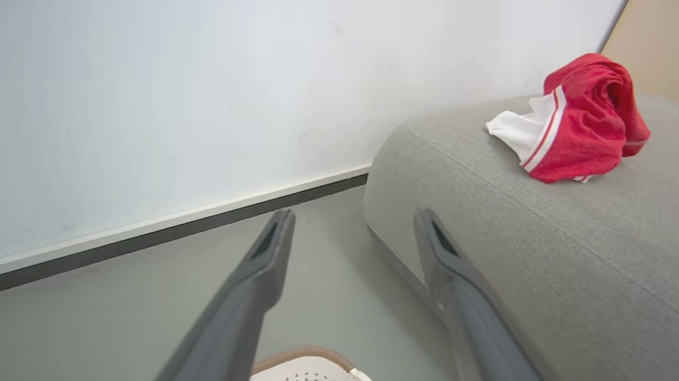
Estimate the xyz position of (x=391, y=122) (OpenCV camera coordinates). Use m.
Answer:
(0.149, -0.197, 0.843)

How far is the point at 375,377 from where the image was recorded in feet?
1.608

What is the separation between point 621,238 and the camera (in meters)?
0.315

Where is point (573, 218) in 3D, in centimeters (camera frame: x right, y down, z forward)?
(28.5, 3.4, 34.2)

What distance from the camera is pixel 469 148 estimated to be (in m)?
0.451

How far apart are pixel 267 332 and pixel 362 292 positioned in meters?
0.205

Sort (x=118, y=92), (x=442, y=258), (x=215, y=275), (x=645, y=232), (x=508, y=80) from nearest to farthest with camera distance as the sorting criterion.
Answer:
(x=442, y=258) → (x=645, y=232) → (x=118, y=92) → (x=215, y=275) → (x=508, y=80)

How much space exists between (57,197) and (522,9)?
123.3cm

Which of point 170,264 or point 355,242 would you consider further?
point 355,242

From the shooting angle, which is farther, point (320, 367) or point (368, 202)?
point (368, 202)

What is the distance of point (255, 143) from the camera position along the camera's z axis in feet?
2.171

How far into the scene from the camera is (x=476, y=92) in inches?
38.36

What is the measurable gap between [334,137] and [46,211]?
1.966 ft

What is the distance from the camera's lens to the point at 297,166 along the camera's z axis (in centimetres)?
76.1

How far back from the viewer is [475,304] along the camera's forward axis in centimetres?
6.7

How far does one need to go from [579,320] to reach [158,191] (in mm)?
722

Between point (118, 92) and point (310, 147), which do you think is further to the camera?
point (310, 147)

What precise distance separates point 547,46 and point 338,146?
2.938 ft

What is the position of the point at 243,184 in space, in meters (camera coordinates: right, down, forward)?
(-0.228, -0.015, 0.708)

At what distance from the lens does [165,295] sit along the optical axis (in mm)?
569

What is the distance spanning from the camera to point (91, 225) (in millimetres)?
572

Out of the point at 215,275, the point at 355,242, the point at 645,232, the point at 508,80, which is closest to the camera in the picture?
the point at 645,232

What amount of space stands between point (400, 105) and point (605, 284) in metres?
0.641
